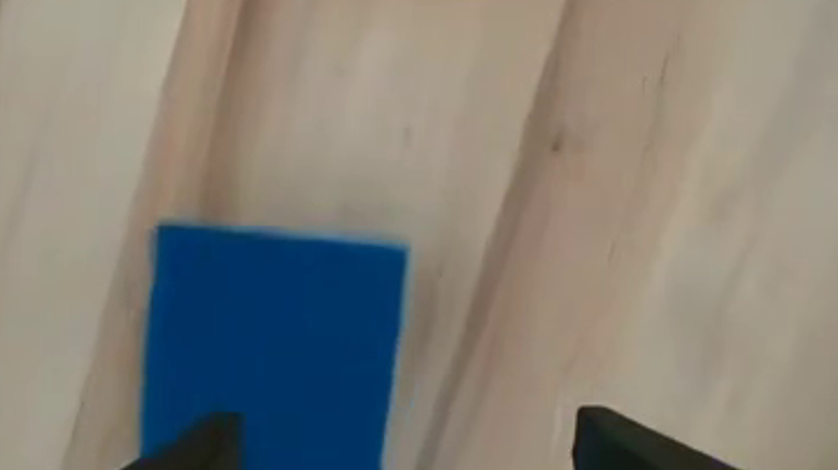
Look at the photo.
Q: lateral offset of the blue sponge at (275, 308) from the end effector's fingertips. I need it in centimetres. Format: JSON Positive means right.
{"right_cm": -2.8}
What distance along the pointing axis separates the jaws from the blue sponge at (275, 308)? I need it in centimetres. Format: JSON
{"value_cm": 8.5}
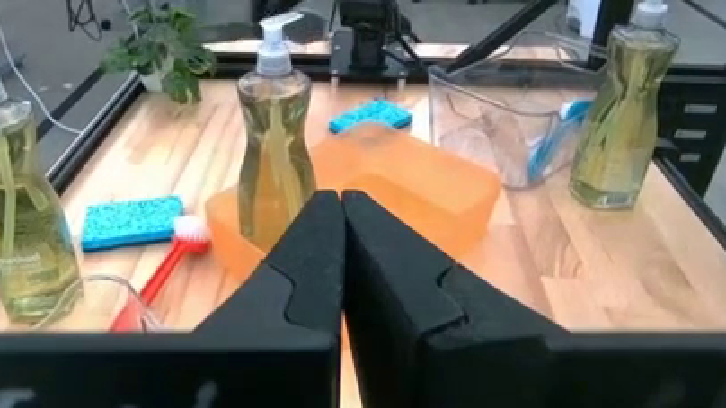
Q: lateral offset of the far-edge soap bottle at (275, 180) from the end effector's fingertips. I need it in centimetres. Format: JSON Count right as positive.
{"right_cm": -2.4}
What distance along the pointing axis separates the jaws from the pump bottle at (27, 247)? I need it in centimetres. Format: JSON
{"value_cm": 32.2}
